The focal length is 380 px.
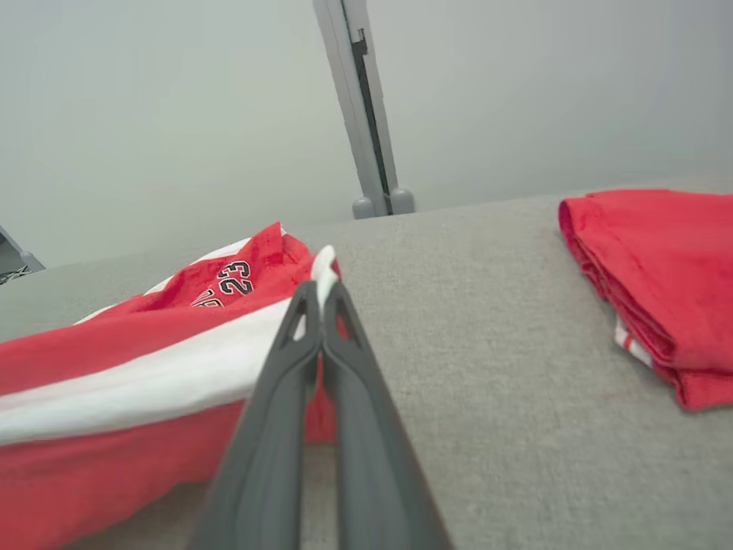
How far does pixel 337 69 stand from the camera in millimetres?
546

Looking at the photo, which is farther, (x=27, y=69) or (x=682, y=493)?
(x=27, y=69)

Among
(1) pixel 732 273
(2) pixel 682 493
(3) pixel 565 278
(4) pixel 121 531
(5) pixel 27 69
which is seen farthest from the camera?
(5) pixel 27 69

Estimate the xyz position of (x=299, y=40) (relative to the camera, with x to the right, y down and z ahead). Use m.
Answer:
(-0.096, -0.337, 0.524)

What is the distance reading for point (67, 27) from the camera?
53.7 centimetres

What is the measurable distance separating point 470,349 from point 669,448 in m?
0.096

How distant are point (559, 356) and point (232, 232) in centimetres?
68.7

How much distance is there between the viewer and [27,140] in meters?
0.682

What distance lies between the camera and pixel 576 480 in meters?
0.169

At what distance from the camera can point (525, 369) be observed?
0.214m

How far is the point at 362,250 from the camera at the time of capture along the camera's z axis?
1.124ft

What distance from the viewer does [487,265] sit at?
28.9cm

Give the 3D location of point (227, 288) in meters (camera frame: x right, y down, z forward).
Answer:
(-0.112, 0.010, 0.294)

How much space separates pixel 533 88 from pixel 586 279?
0.400 metres

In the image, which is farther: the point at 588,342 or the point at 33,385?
the point at 588,342

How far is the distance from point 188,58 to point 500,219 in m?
0.534

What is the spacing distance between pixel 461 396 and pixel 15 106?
93.4 centimetres

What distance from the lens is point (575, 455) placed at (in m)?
0.177

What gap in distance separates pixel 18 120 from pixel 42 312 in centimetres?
54.5

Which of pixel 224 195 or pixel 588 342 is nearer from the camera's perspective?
pixel 588 342

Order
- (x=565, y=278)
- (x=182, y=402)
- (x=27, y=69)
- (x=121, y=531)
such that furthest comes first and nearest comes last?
(x=27, y=69) > (x=565, y=278) > (x=121, y=531) > (x=182, y=402)

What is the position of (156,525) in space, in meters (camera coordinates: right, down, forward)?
(-0.108, 0.130, 0.181)

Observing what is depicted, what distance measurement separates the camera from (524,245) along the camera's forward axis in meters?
0.300
